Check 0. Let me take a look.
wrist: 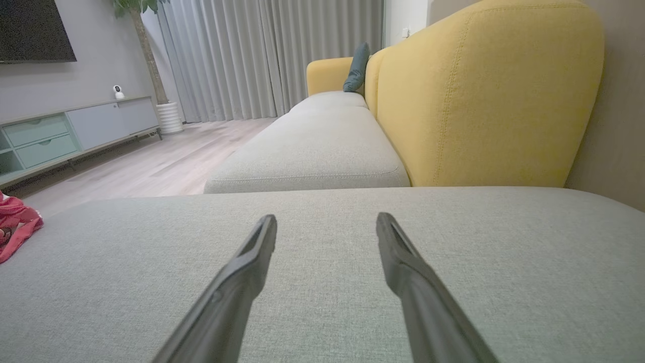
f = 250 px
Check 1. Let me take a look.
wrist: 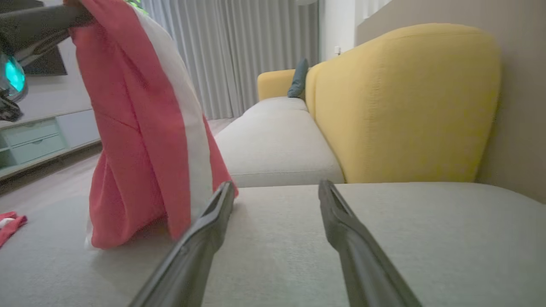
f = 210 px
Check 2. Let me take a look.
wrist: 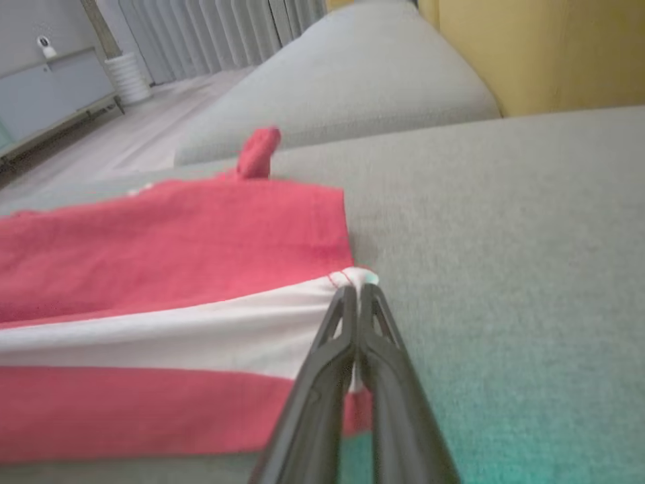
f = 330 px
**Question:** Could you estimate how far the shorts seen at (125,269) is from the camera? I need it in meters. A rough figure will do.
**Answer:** 0.2

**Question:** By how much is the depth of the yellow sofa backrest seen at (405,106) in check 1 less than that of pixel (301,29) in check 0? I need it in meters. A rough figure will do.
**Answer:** 2.8

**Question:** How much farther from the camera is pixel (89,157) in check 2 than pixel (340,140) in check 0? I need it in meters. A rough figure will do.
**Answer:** 1.3

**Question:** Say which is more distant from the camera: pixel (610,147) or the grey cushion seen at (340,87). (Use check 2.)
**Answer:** grey cushion seen at (340,87)

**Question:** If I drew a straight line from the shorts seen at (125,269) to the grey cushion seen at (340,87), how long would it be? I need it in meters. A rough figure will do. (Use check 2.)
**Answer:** 0.5

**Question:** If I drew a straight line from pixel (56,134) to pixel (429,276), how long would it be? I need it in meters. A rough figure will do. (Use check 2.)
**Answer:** 3.2

